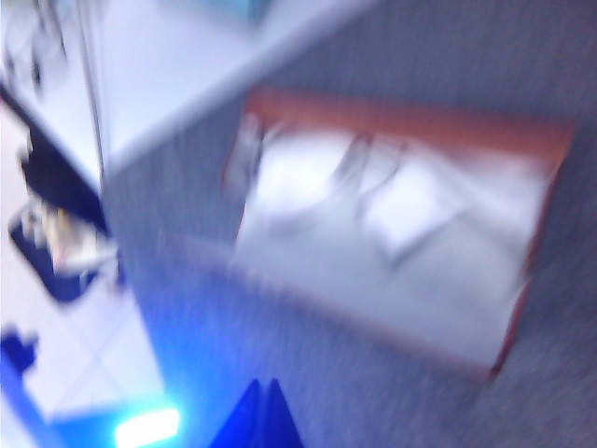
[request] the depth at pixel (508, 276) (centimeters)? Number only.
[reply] 19
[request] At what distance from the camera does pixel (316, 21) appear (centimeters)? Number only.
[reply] 29
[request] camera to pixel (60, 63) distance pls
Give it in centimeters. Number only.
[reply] 39
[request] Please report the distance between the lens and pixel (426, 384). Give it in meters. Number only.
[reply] 0.20
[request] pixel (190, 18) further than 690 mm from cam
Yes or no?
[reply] no
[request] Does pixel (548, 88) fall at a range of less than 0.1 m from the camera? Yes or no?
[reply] no
